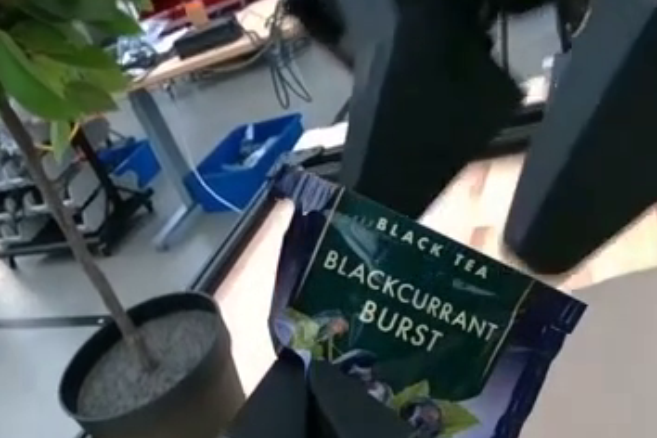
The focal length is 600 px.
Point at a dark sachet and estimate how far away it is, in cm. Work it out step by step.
Position in the image: (437, 322)
Edges: (279, 260), (539, 390)
Apparent size = √((539 - 279)² + (390 - 260)²) = 291 px
Real size ≈ 5.6 cm
Distance = focal length × real size / apparent size = 600 × 5.6 / 291 = 11.5 cm
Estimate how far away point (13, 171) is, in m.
2.994
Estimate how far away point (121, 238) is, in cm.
314.9
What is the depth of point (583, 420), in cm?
33.0
